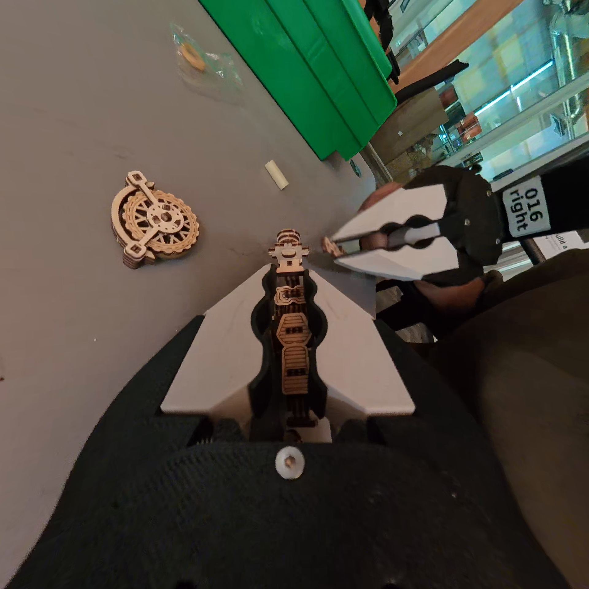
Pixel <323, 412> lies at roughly 3.0 inches from the camera.
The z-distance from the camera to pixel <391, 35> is 41.4 inches.
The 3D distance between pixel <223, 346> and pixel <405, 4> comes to 120.2 inches.
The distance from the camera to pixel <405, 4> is 75.6 inches.
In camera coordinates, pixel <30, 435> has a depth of 3.1 inches.
